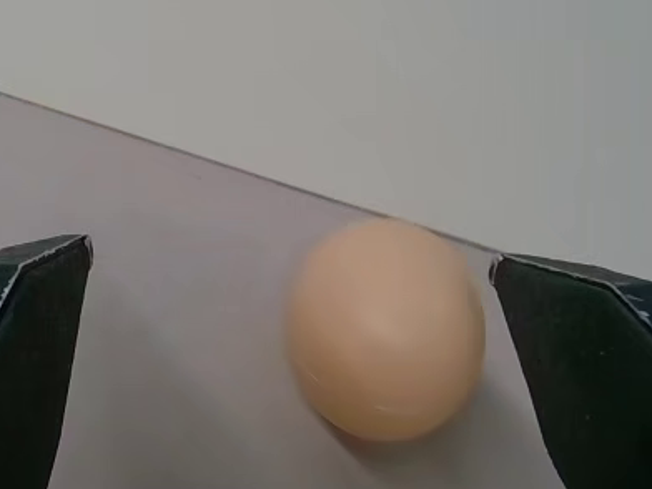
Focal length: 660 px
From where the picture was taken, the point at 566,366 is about 8 cm away.
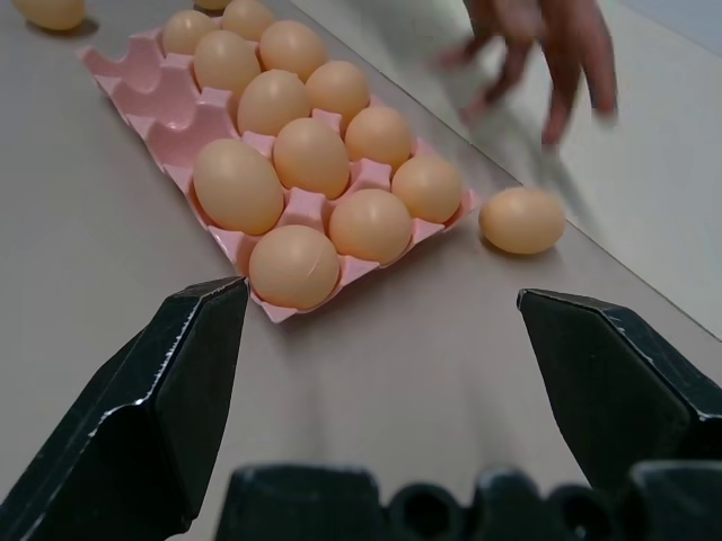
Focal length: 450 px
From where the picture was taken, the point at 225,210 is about 21 cm away.
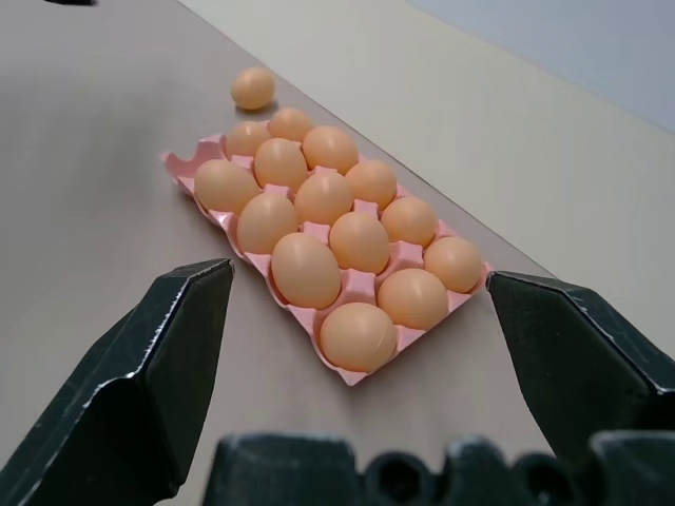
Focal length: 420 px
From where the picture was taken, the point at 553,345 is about 8 cm away.
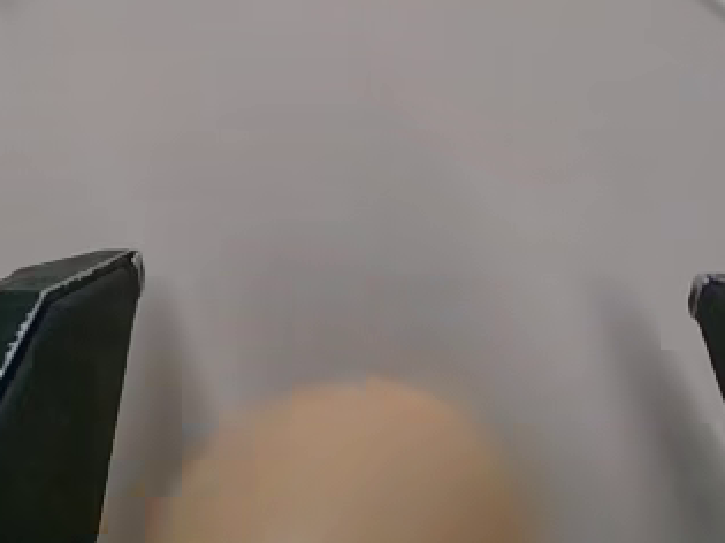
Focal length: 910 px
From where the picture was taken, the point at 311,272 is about 12 cm away.
